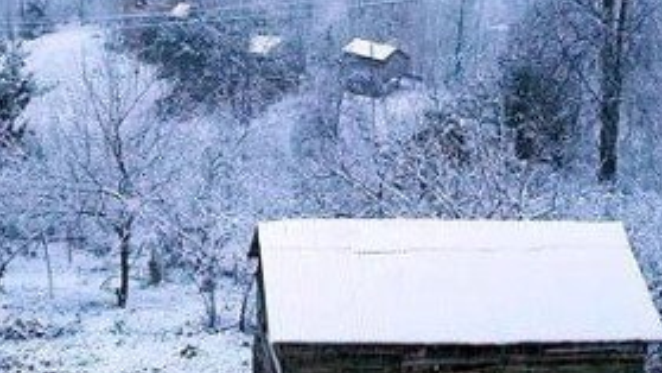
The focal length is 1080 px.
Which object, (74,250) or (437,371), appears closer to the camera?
(437,371)

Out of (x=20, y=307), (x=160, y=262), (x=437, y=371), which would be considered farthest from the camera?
(x=160, y=262)

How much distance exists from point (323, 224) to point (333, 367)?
2540mm

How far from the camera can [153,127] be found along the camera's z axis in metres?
29.1

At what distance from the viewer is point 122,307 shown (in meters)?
23.1

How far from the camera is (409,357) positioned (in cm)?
1517

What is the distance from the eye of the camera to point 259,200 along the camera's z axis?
29.1m

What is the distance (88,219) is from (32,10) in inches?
1478

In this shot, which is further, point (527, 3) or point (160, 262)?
point (527, 3)

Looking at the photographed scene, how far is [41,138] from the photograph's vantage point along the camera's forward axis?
37.1 meters

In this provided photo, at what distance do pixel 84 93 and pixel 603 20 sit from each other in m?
14.7

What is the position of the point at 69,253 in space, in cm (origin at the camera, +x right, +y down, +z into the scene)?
(-697, 176, 2894)

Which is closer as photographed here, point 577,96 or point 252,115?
point 577,96

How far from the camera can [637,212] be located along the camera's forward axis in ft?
73.6

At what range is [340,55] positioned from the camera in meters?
59.7

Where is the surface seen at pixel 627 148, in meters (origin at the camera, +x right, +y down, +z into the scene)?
(10.96, -1.44, 40.43)

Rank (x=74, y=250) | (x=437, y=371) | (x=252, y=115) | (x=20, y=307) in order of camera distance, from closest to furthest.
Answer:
(x=437, y=371) < (x=20, y=307) < (x=74, y=250) < (x=252, y=115)

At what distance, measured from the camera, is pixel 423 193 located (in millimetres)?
24700

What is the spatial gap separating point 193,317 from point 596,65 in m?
15.1

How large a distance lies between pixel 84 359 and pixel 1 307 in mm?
3990

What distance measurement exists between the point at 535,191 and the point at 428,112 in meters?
6.52

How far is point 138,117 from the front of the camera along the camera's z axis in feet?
108

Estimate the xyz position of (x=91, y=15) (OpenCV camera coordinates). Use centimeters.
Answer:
(-1672, -1191, 7437)
